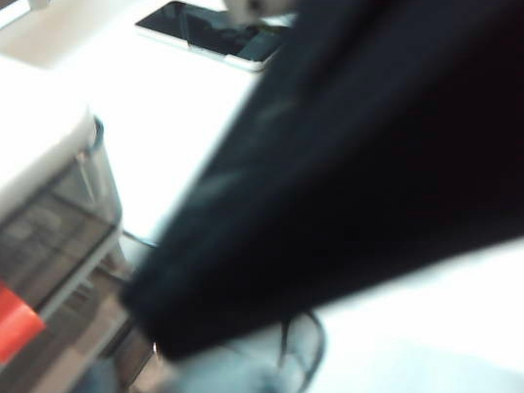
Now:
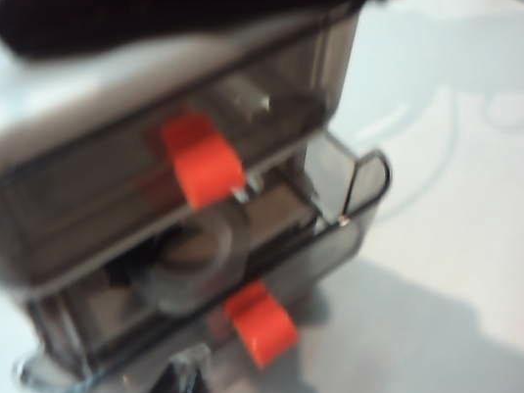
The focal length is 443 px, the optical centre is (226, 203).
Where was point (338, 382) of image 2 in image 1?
out of view
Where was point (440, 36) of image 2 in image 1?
hidden
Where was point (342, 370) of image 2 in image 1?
out of view
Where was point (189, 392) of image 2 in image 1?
on the gripper
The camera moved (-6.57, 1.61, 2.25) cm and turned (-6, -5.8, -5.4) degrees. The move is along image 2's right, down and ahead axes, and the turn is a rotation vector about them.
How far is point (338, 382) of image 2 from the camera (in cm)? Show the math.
In image 1: out of view, so can't triangulate
Depth by eye ≈ 20.7 cm
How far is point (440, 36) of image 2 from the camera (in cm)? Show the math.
In image 1: hidden, so can't triangulate
Depth by eye ≈ 35.9 cm
